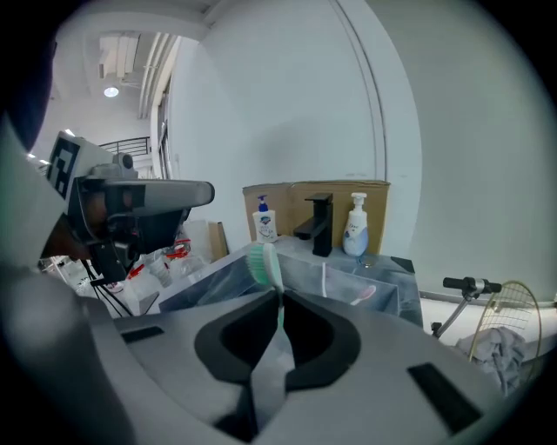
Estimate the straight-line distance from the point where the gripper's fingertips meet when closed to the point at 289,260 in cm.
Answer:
27.9

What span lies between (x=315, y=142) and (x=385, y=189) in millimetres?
261

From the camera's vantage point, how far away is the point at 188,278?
0.301 meters

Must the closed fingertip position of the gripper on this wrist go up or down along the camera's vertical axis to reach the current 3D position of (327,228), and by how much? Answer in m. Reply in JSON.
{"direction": "up", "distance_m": 0.046}

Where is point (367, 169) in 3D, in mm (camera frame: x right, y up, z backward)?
(248, 162, -319)

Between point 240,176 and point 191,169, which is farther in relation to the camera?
point 191,169

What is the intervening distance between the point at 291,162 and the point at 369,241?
0.377m

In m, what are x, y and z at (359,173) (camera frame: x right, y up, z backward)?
(0.231, 0.153, -0.337)

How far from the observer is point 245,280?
1.370 ft

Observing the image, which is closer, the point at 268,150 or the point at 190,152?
the point at 268,150

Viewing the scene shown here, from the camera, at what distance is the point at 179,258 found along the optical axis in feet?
2.107

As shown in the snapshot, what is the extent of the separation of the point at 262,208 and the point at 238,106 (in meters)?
0.578

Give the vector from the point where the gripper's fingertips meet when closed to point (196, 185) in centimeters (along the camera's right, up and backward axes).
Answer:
(-7.7, 9.3, -0.8)

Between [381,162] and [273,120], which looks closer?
[381,162]

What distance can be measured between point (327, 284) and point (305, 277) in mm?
69

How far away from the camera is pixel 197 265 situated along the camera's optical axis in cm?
68.7

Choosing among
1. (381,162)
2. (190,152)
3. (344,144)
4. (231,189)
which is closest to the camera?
(381,162)

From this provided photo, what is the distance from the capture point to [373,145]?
11.29 inches

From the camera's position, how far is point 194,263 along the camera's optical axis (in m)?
0.682

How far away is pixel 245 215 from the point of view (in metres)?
0.724

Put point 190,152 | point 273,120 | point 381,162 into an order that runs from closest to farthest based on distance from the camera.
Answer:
point 381,162
point 273,120
point 190,152

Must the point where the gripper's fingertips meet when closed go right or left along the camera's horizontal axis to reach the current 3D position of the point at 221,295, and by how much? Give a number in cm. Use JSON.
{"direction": "left", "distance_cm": 17.0}

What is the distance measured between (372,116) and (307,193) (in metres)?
0.308

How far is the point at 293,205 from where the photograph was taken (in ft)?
1.574

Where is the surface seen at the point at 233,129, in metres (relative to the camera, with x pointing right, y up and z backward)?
(-0.249, 0.510, -0.582)

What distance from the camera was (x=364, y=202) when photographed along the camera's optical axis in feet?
1.052
